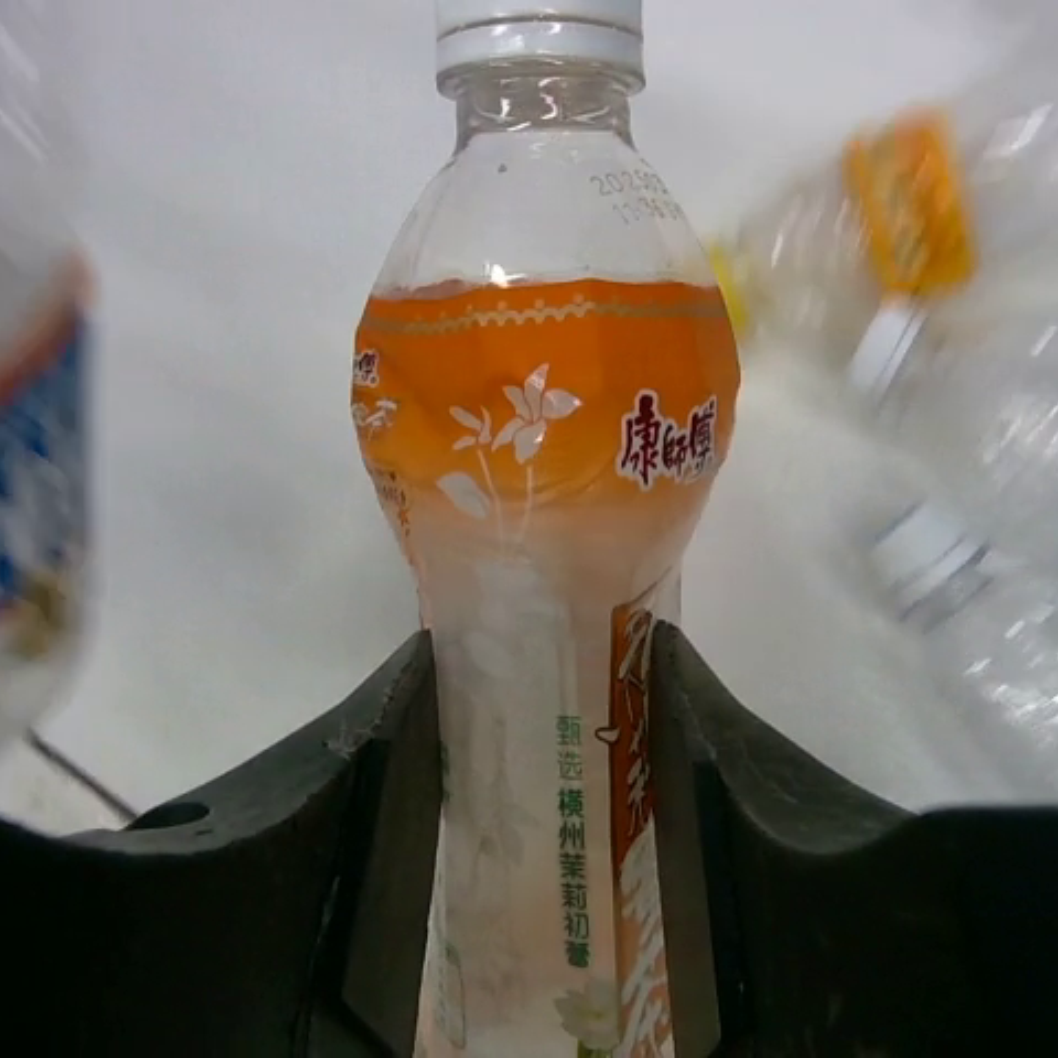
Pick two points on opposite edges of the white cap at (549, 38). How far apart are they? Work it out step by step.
True span ~ 2.9 cm
Edge pixels: (439, 38), (640, 38)
Span in pixels = 640 - 439 = 201 px
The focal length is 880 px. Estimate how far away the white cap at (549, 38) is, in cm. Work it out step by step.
Distance = focal length * true span / span in pixels = 880 * 2.9 / 201 = 12.7 cm
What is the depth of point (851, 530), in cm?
30.0
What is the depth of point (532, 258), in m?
0.11
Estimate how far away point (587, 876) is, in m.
0.13
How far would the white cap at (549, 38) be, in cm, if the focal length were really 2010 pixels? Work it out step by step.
Distance = focal length * true span / span in pixels = 2010 * 2.9 / 201 = 29.0 cm
